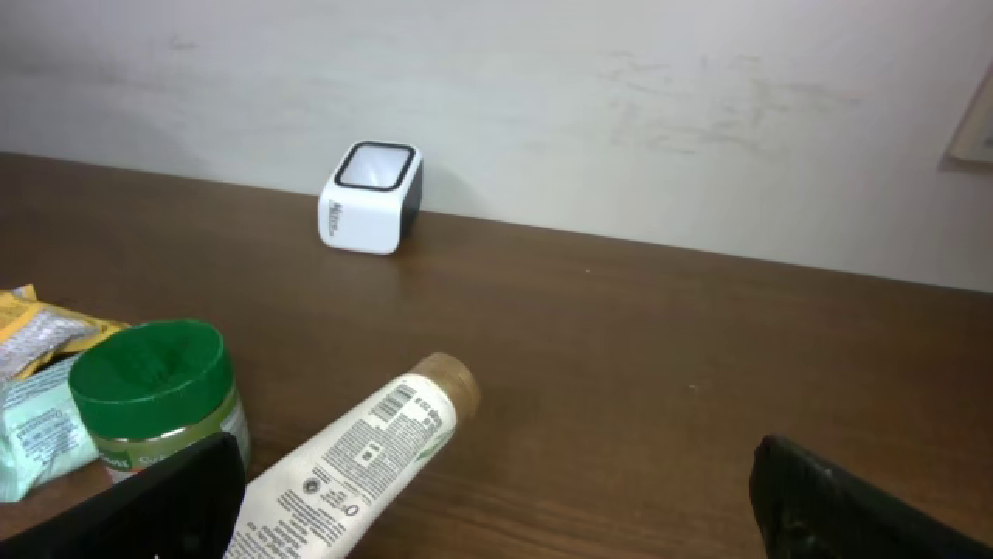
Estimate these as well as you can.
### how far to the tube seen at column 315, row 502 from gripper tips in each direction
I need it in m. Number only. Use signs: + is right and down and forward.
(-0.084, 0.124, 0.099)

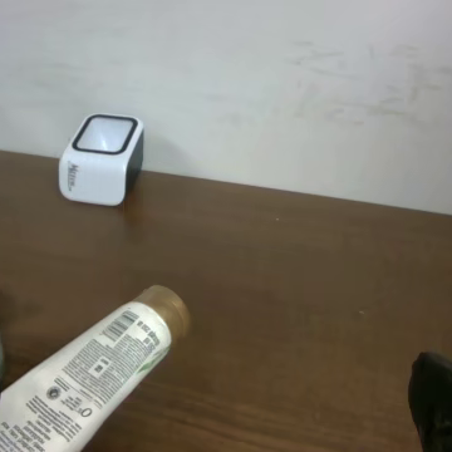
### how far to the tube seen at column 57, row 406 from gripper tips in each direction
I need it in m. Number only. Positive means right and down and forward.
(-0.084, 0.124, 0.099)

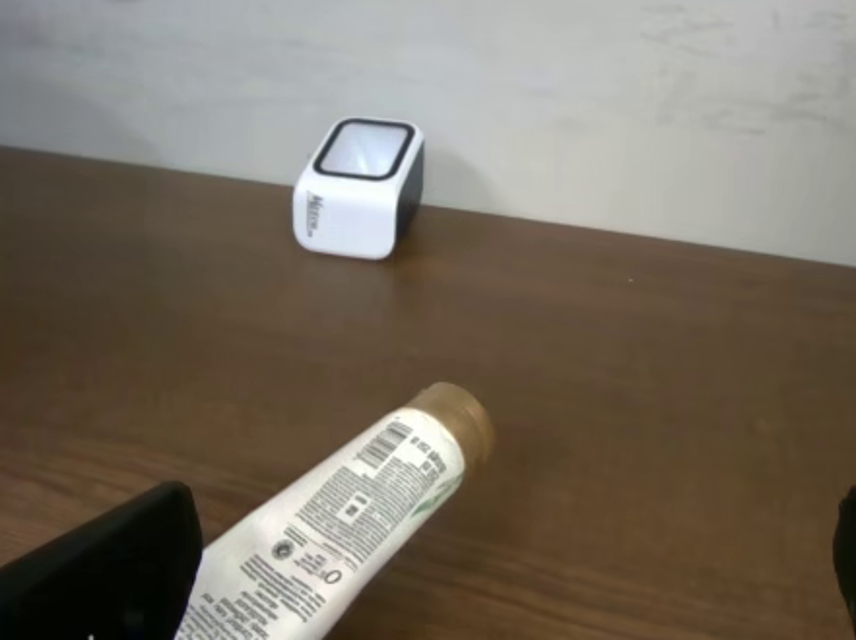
### how far to the tube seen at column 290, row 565 from gripper tips in each direction
I need it in m. Number only. Use signs: + is right and down and forward.
(-0.084, 0.123, 0.100)

